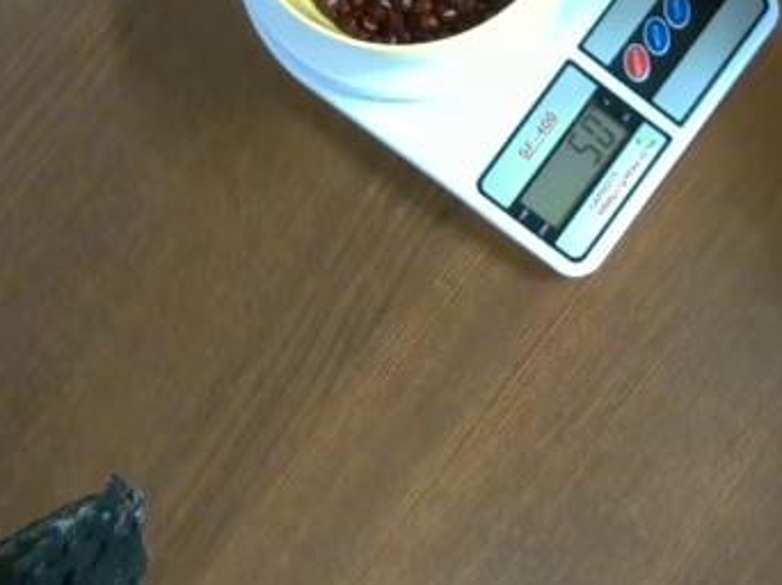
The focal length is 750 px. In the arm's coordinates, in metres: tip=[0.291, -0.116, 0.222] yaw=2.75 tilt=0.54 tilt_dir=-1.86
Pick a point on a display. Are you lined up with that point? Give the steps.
Display: at (581, 156)
Going straight down, the gripper lands at: (528, 398)
Offset right in the image ≈ 0.022 m
Offset up in the image ≈ 0.102 m
Image right, in the arm's axes = (cos(yaw), sin(yaw)) = (cos(2.75), sin(2.75)) = (-0.924, 0.382)
Image up, in the arm's axes = (-sin(yaw), cos(yaw)) = (-0.382, -0.924)
Move = offset right · image right + offset up · image up = 0.022 · (-0.924, 0.382) + 0.102 · (-0.382, -0.924) = (-0.059, -0.086) m
New position = tip + move = (0.291, -0.116) + (-0.059, -0.086) = (0.232, -0.202) m
Length of the move = √((-0.059)² + (-0.086)²) = 0.104 m
Lined up (within 0.02 m)? 0.104 ≥ 0.02, so no
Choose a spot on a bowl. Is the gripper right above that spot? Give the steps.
Bowl: at (302, 26)
Going straight down, the gripper lands at: (528, 398)
Offset right in the image ≈ -0.076 m
Offset up in the image ≈ 0.133 m
Image right, in the arm's axes = (cos(yaw), sin(yaw)) = (cos(2.75), sin(2.75)) = (-0.924, 0.382)
Image up, in the arm's axes = (-sin(yaw), cos(yaw)) = (-0.382, -0.924)
Move = offset right · image right + offset up · image up = -0.076 · (-0.924, 0.382) + 0.133 · (-0.382, -0.924) = (0.019, -0.152) m
New position = tip + move = (0.291, -0.116) + (0.019, -0.152) = (0.310, -0.268) m
Length of the move = √(0.019² + (-0.152)²) = 0.153 m
Lined up (within 0.02 m)? 0.153 ≥ 0.02, so no
